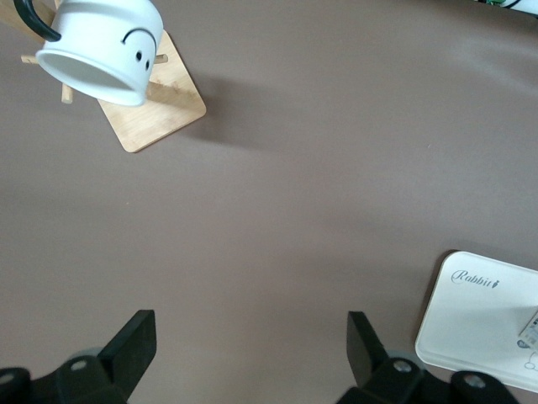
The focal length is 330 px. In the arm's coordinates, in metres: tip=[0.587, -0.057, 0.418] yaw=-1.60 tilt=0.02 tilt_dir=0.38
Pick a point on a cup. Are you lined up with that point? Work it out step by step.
Cup: at (105, 41)
Where the gripper would land: (268, 223)
Error right in the image: about -0.126 m
Error up in the image: about 0.192 m
Image right, in the arm's axes = (cos(yaw), sin(yaw)) = (cos(-1.60), sin(-1.60)) = (-0.029, -1.000)
Image up, in the arm's axes = (-sin(yaw), cos(yaw)) = (1.000, -0.029)
Move = error right * image right + error up * image up = -0.126 * (-0.029, -1.000) + 0.192 * (1.000, -0.029) = (0.196, 0.120) m
Target = tip + move = (0.587, -0.057) + (0.196, 0.120) = (0.783, 0.063) m
Distance to move = sqrt(0.196^2 + 0.120^2) = 0.230 m
Lined up (within 0.02 m)? 0.230 >= 0.02, so no
